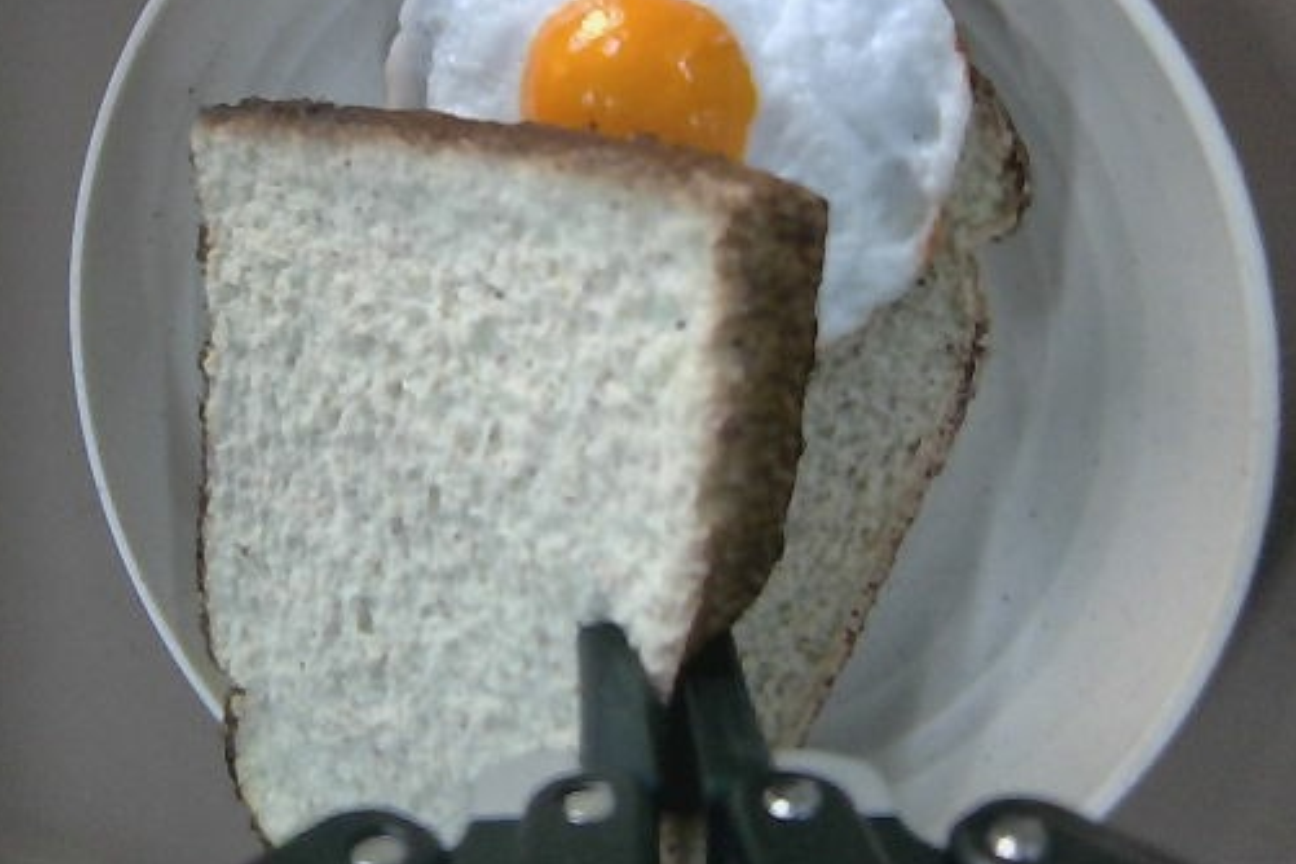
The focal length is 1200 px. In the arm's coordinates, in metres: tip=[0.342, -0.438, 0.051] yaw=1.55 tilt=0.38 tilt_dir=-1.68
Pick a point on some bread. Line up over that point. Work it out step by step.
Bread: pixel (482, 479)
Going straight down, the gripper lands at: (754, 566)
Offset right in the image: about -0.026 m
Offset up in the image: about 0.027 m
Image right, in the arm's axes = (cos(yaw), sin(yaw)) = (cos(1.55), sin(1.55)) = (0.021, 1.000)
Image up, in the arm's axes = (-sin(yaw), cos(yaw)) = (-1.000, 0.021)
Move = offset right * image right + offset up * image up = -0.026 * (0.021, 1.000) + 0.027 * (-1.000, 0.021) = (-0.028, -0.025) m
Target = tip + move = (0.342, -0.438) + (-0.028, -0.025) = (0.314, -0.463) m
Length of the move = sqrt((-0.028)^2 + (-0.025)^2) = 0.038 m
Lined up before the move (within 0.02 m)? 0.038 >= 0.02, so no
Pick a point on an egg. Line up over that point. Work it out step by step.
Egg: pixel (640, 65)
Going straight down, the gripper lands at: (754, 566)
Offset right in the image: about -0.006 m
Offset up in the image: about 0.085 m
Image right, in the arm's axes = (cos(yaw), sin(yaw)) = (cos(1.55), sin(1.55)) = (0.021, 1.000)
Image up, in the arm's axes = (-sin(yaw), cos(yaw)) = (-1.000, 0.021)
Move = offset right * image right + offset up * image up = -0.006 * (0.021, 1.000) + 0.085 * (-1.000, 0.021) = (-0.085, -0.004) m
Target = tip + move = (0.342, -0.438) + (-0.085, -0.004) = (0.257, -0.442) m
Length of the move = sqrt((-0.085)^2 + (-0.004)^2) = 0.085 m
Lined up before the move (within 0.02 m)? 0.085 >= 0.02, so no
